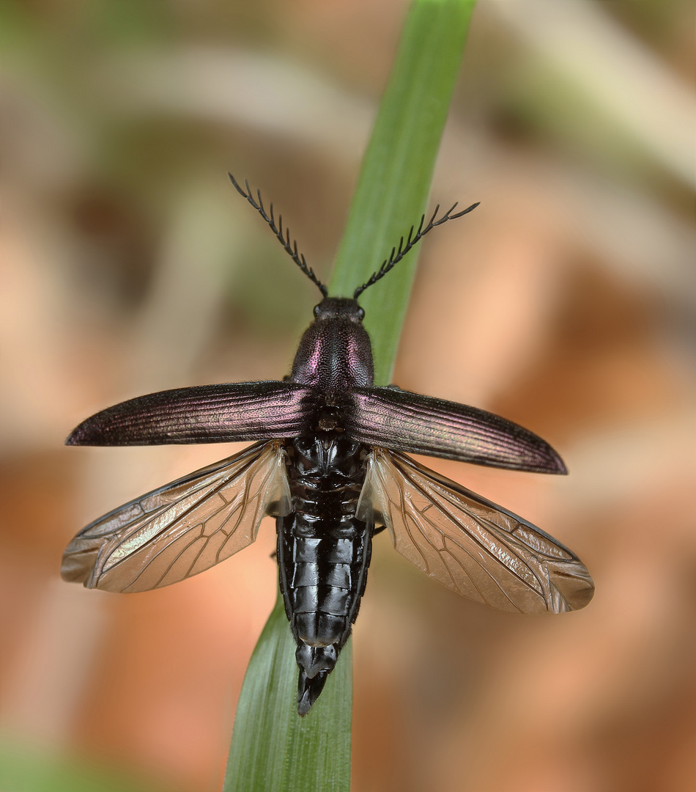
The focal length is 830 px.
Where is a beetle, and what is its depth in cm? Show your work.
Pixel: (326, 487)
Edges: (69, 444), (587, 570)
Size in the image = √((587 - 69)² + (570 - 444)²) = 533 px
Physical size ≈ 2.4 cm
Distance = focal length · physical size / size in the image = 830 · 2.4 / 533 = 3.7 cm
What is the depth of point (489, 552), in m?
0.036
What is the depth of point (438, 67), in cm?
4.1
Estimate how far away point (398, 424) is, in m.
0.037
